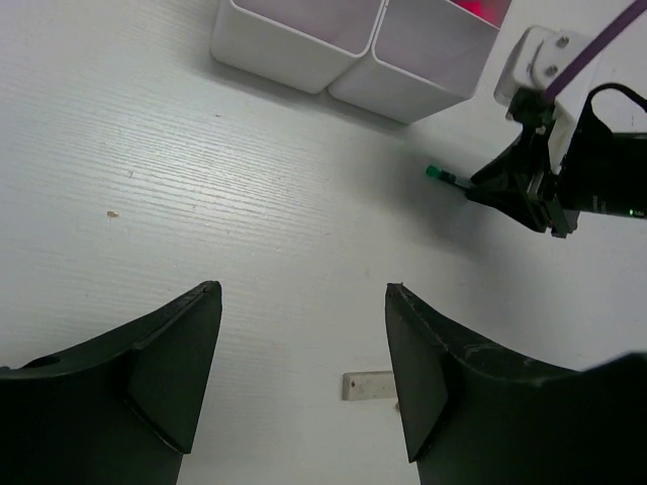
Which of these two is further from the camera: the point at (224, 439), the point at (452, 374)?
point at (224, 439)
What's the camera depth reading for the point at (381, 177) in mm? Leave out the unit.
348
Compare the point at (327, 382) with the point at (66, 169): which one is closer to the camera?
point at (66, 169)
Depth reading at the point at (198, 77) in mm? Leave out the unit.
285
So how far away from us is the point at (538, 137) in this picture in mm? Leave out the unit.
264
